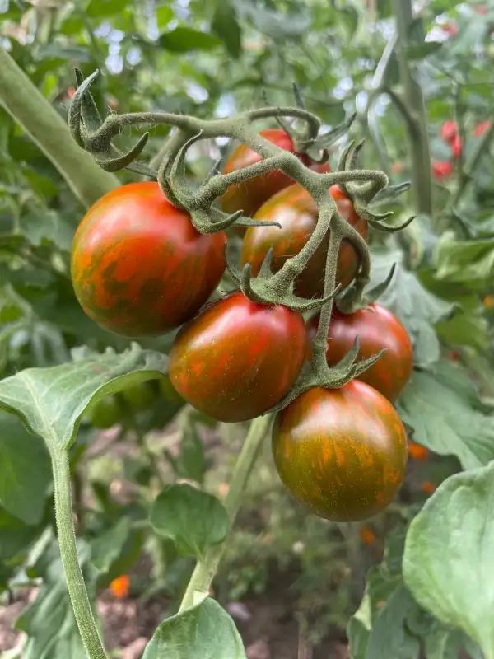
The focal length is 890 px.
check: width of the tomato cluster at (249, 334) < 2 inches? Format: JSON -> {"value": false}
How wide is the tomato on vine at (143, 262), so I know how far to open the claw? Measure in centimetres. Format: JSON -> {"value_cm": 4.3}
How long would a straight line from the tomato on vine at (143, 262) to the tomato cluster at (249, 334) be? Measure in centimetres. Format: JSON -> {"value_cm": 3.7}
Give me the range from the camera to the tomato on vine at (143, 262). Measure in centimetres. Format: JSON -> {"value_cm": 25.7}
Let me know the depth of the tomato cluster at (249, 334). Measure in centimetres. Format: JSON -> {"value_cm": 25.4}
